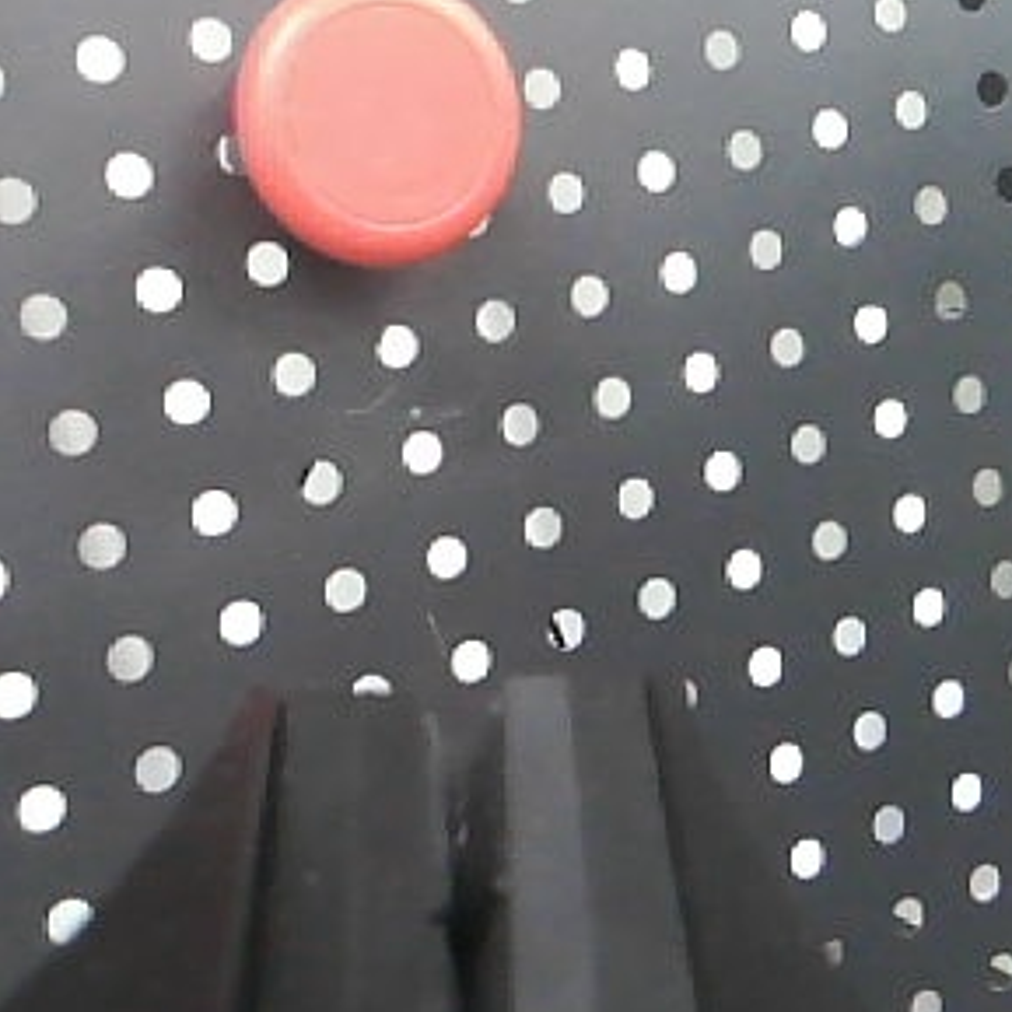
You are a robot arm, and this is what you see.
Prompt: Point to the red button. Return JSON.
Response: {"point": [383, 120]}

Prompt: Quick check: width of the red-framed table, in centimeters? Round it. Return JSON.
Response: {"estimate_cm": null}

